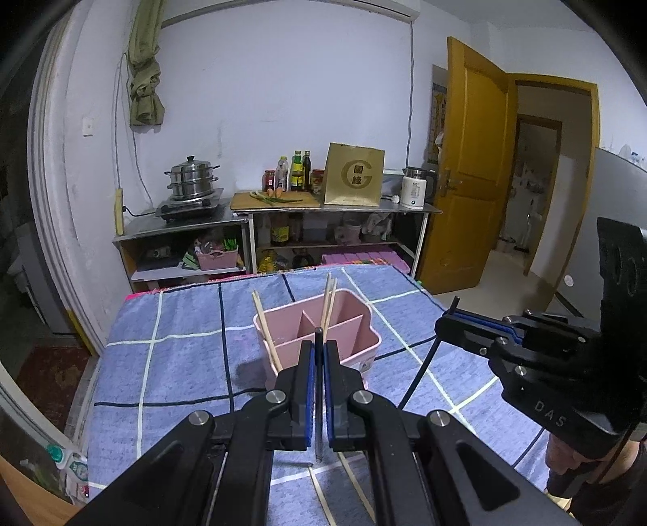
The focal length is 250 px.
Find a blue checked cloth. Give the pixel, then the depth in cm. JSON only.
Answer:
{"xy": [182, 364], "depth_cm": 37.7}

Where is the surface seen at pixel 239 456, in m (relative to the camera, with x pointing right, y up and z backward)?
(-0.022, -0.046, -0.052)

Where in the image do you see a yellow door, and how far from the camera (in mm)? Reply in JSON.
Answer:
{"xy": [476, 162], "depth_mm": 1311}

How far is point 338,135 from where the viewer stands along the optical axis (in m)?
1.409

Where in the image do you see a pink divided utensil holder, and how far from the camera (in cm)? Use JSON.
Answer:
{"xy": [356, 323], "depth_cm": 34.4}

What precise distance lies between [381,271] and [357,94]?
52.66 inches

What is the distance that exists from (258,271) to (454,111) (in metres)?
1.589

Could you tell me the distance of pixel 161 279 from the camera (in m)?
1.138

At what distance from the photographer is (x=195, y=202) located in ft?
3.463

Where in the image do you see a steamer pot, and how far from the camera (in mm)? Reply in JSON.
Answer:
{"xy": [193, 180], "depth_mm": 1065}

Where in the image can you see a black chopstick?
(319, 404)

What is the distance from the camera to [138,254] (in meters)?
1.131

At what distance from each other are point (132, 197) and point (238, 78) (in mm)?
951

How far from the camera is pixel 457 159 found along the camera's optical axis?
4.158 ft

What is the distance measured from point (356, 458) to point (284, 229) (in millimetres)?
1401

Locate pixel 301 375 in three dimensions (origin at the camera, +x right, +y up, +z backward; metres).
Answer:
(-0.008, -0.035, -0.090)

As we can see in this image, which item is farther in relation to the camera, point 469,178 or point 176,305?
point 469,178

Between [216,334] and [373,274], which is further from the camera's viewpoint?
[373,274]

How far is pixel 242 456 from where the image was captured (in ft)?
0.172

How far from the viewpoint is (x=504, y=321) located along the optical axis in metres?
0.131

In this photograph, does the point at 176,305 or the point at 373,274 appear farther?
the point at 373,274

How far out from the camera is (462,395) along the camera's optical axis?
13.67 inches
